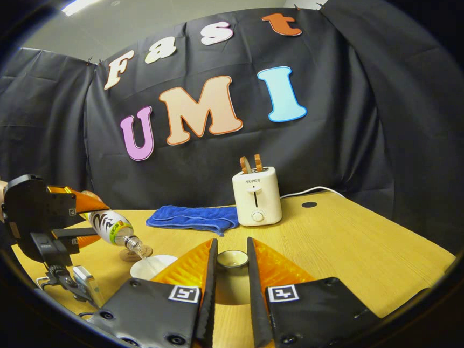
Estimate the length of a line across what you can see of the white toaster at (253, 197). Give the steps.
Real span ≈ 12.4 cm
Edges: (235, 200), (278, 194)
Span in the image = √((278 - 235)² + (200 - 194)²) = 43 px
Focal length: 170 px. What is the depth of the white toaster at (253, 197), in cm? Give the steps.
Depth = focal length × real span / span in the image = 170 × 12.4 / 43 = 49.0 cm
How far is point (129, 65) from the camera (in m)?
0.899
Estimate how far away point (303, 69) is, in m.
0.666
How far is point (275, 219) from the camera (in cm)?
45.4
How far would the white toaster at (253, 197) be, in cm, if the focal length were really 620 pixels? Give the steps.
Depth = focal length × real span / span in the image = 620 × 12.4 / 43 = 178.8 cm
